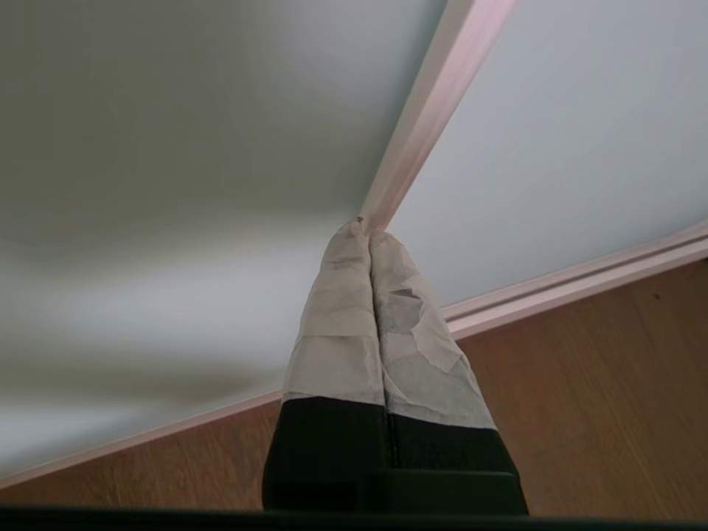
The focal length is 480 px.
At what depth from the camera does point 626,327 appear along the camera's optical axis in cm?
99.0

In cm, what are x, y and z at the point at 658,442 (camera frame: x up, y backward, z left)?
(-32.9, -91.5, -56.2)

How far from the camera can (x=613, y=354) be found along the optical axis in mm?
962

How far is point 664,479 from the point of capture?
89.3 centimetres

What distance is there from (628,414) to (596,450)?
0.337ft

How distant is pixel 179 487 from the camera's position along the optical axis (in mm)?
733

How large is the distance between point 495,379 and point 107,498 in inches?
26.82

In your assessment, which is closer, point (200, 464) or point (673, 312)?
point (200, 464)

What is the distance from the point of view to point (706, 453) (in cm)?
92.7

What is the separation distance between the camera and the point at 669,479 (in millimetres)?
895

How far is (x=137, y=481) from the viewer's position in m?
0.724

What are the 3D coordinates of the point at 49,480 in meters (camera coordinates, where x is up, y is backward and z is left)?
(-0.332, -0.697, 0.471)

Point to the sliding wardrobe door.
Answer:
(584, 133)

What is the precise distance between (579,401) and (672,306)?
317mm

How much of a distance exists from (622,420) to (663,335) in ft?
0.693

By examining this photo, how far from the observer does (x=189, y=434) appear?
0.763 meters
